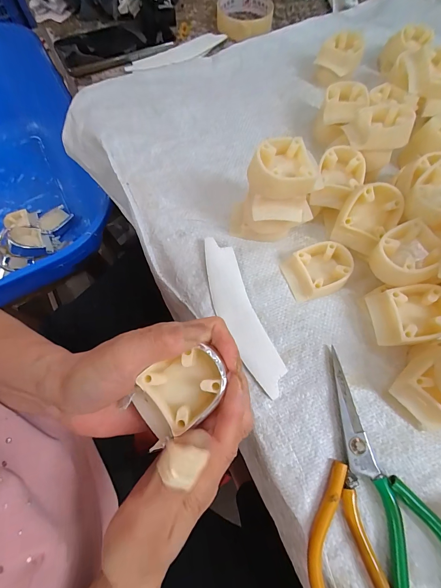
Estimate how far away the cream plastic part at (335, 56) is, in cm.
38.5
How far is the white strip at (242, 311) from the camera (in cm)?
26.4
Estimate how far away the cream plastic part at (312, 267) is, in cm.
27.3
